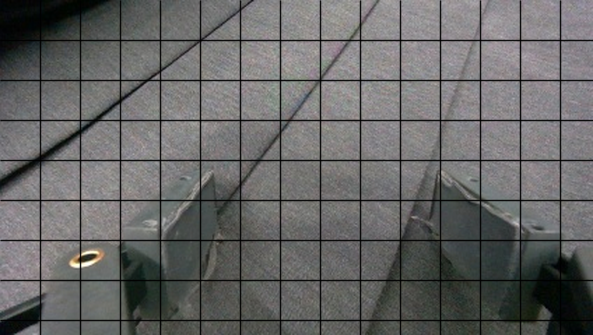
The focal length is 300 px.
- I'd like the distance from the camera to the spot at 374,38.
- about 13.8 centimeters
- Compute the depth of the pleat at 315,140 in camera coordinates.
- about 11.4 centimeters
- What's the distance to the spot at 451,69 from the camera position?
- about 12.8 centimeters
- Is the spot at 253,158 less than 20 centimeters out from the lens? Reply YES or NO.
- YES
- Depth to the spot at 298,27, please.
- about 14.2 centimeters
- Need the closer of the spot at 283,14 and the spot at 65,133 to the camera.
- the spot at 65,133
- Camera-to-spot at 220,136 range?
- about 11.5 centimeters
